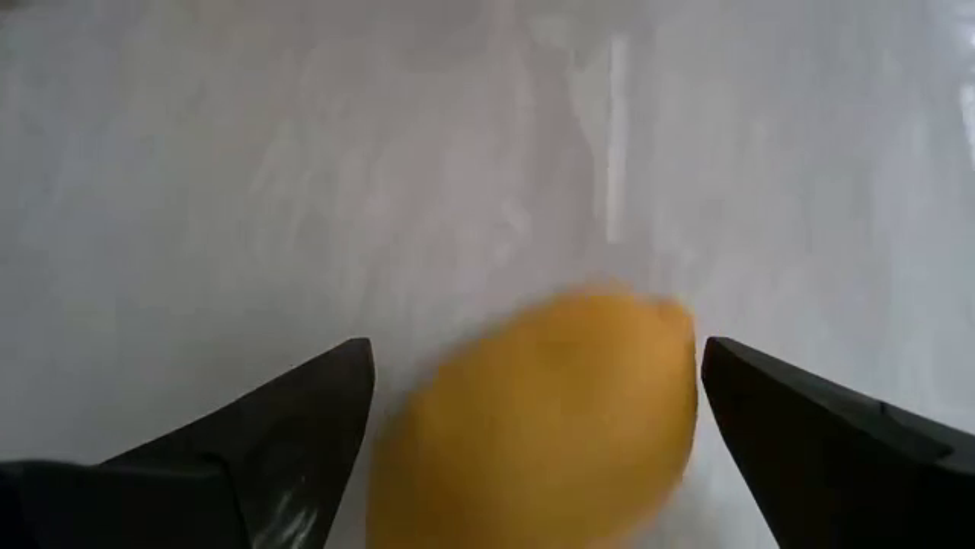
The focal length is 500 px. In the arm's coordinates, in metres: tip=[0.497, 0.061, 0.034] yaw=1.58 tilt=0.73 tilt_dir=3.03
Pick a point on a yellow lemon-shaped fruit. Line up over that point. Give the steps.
Yellow lemon-shaped fruit: pixel (532, 412)
Where the gripper would land: (541, 366)
Offset right in the image ≈ -0.003 m
Offset up in the image ≈ -0.010 m
Image right, in the arm's axes = (cos(yaw), sin(yaw)) = (cos(1.58), sin(1.58)) = (-0.009, 1.000)
Image up, in the arm's axes = (-sin(yaw), cos(yaw)) = (-1.000, -0.009)
Move = offset right · image right + offset up · image up = -0.003 · (-0.009, 1.000) + (-0.010) · (-1.000, -0.009) = (0.010, -0.003) m
New position = tip + move = (0.497, 0.061) + (0.010, -0.003) = (0.507, 0.058) m
Length of the move = √(0.010² + (-0.003)²) = 0.010 m
Already lined up (within 0.02 m)? 0.010 < 0.02, so yes
